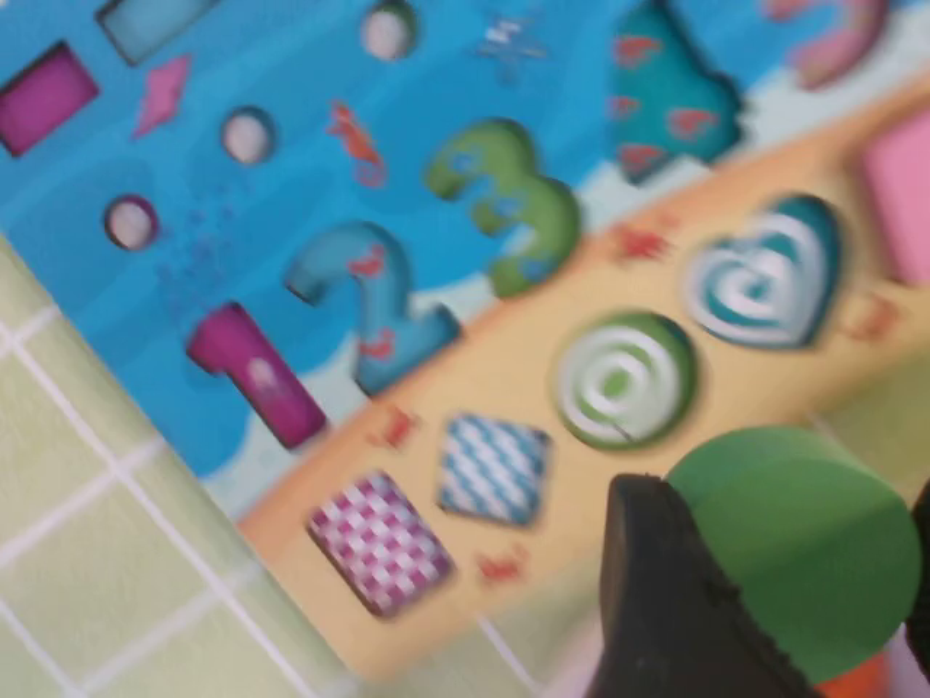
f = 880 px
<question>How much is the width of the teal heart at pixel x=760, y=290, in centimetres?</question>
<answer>3.4</answer>
